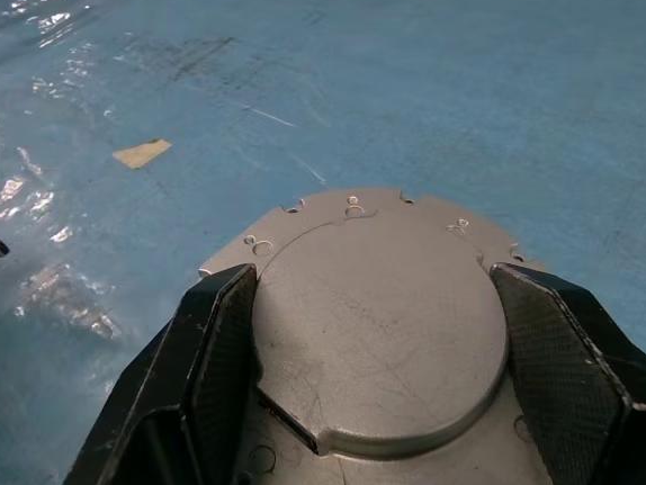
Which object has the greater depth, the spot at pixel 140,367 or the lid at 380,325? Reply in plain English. Of the two, the spot at pixel 140,367 and the lid at 380,325, the farther is the lid at 380,325.
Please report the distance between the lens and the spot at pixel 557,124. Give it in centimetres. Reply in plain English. The scene depth at the spot at pixel 557,124 is 22.2 centimetres.
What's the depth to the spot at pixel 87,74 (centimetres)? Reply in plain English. In camera coordinates, the spot at pixel 87,74 has a depth of 34.7 centimetres.
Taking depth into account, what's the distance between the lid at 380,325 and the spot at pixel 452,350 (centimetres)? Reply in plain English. A straight line from the lid at 380,325 to the spot at pixel 452,350 would be 1.5 centimetres long.
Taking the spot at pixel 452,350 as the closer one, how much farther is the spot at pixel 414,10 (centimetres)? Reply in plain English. Relative to the spot at pixel 452,350, the spot at pixel 414,10 is further back by 23.8 centimetres.
